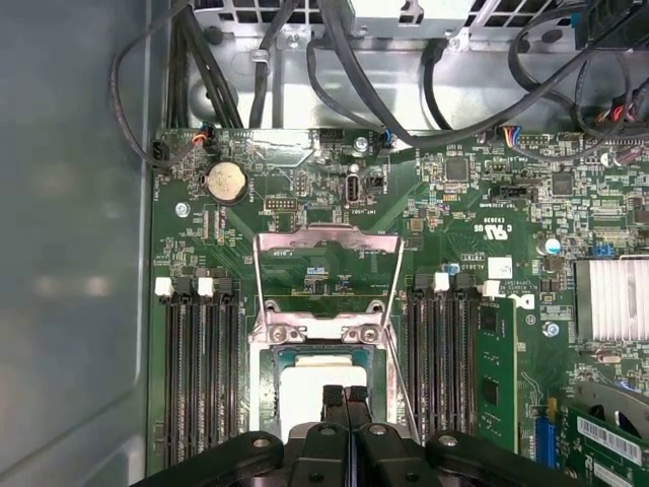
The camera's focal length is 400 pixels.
Work out how far the surface at (572, 384) is from the camera's viewpoint. Measure in cm.

The camera is 21cm from the surface at (572, 384).

Checking: how far is the surface at (389, 124) from the surface at (78, 41), in cm?

Roughly 13cm in a straight line.

Measure the straight-line distance from the surface at (17, 119) to the surface at (572, 384). Measure in cm.

Somewhere around 26cm.

depth check: the surface at (594, 137) vs the surface at (17, 119), which is farther

Probably the surface at (594, 137).

What is the distance between the camera and the surface at (318, 291), in cm?

The camera is 21cm from the surface at (318, 291).

Is the surface at (226, 355) in excess of 12cm from the lens? Write 1 for yes and 0 for no.

1

The surface at (389, 124) or the surface at (78, 41): which one is nearer the camera?

The surface at (78, 41), it seems.

